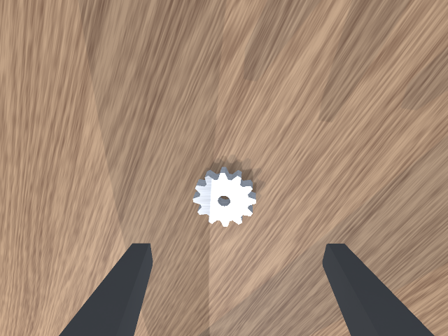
The camera is separated from the gear at <229, 189> by 183 mm.
Point <436, 218> lies at roughly 186 mm from the camera.
Along the camera's viewing axis, point <290, 241> is 208 mm out.
In camera coordinates, point <68, 276> has a depth of 252 mm.
The photo places point <380, 36> at a depth of 143 mm.
Between point <122, 227> and point <288, 52>, the one that comes first in depth is point <288, 52>.
Seen from the camera, point <106, 129> lies at a depth of 183 mm.
